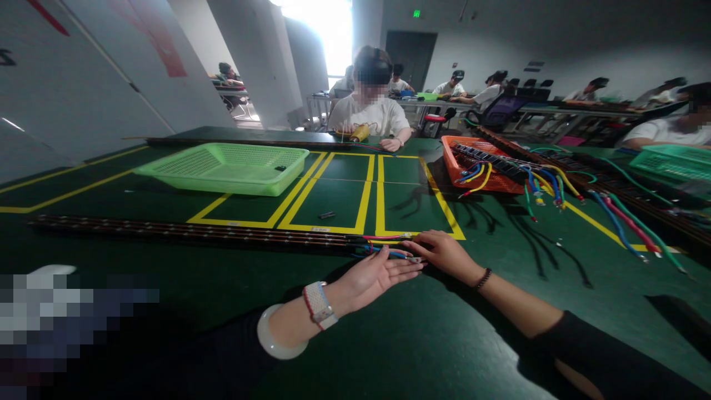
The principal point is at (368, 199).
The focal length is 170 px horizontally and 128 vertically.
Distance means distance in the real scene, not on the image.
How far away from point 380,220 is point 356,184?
0.199 metres

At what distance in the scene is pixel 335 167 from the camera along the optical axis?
651mm

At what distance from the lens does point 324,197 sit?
0.494 meters

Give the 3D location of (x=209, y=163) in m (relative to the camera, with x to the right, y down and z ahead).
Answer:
(-0.527, -0.159, 0.577)

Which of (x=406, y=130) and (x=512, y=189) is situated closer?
(x=512, y=189)

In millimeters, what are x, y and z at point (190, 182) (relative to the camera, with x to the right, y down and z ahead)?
(-452, -59, 442)

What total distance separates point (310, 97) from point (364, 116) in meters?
1.975

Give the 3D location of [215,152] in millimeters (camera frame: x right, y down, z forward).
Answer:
(-516, -212, 587)

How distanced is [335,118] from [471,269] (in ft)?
3.777

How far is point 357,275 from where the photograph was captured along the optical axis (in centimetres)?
24.9

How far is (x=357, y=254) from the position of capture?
326 millimetres

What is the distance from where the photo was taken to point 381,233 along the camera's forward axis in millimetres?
387

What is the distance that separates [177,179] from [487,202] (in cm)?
83.5

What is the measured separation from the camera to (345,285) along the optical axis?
0.236 meters

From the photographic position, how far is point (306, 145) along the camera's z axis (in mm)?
754

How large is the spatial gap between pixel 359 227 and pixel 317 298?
0.663 ft

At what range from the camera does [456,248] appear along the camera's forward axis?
11.72 inches

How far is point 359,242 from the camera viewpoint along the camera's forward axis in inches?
12.65

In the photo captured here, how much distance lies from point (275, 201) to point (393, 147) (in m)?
0.576
